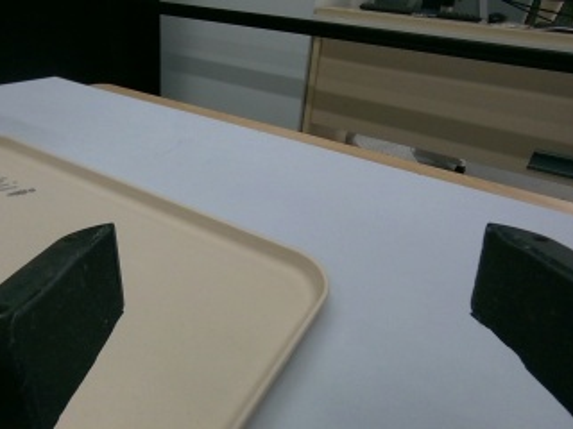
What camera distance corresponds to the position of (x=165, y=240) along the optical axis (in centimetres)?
26.4

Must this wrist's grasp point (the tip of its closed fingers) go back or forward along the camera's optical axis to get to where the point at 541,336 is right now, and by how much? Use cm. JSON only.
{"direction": "back", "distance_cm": 3.4}

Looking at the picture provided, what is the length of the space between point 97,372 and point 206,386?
1.97 inches

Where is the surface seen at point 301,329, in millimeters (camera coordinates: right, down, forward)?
(7, 58, 195)

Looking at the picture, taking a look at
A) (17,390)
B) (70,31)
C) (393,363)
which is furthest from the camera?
(70,31)

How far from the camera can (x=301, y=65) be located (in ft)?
4.826

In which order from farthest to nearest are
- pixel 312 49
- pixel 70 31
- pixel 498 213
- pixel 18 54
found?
pixel 312 49 → pixel 70 31 → pixel 18 54 → pixel 498 213

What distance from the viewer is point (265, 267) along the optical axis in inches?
9.89

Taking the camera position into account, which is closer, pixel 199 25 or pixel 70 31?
pixel 70 31

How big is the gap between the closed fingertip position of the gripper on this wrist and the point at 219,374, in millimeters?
100

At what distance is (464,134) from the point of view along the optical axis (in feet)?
4.375

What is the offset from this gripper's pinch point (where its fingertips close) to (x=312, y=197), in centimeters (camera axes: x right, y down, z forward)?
(2.1, -2.2, 23.8)

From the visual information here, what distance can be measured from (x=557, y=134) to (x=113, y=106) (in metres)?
1.252

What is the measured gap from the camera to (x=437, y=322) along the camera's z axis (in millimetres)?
228

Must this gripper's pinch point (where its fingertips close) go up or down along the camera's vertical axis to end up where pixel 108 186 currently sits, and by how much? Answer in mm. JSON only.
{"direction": "up", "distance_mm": 29}

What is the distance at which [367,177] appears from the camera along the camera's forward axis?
40.0 centimetres

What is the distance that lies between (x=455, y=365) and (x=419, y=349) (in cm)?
1.8

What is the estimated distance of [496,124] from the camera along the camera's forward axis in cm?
127.3

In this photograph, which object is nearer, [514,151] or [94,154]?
[94,154]

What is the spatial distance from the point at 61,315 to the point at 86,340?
1.1 centimetres

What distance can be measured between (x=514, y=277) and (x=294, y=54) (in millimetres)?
1513

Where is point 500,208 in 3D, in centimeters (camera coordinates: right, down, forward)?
(19.7, -0.6, 37.1)

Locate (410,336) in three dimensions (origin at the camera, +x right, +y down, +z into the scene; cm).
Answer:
(6.7, 6.7, 21.6)

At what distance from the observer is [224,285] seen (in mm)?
232

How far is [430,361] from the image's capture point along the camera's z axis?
202mm

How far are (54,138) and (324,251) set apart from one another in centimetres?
32.3

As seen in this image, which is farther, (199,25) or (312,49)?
(199,25)
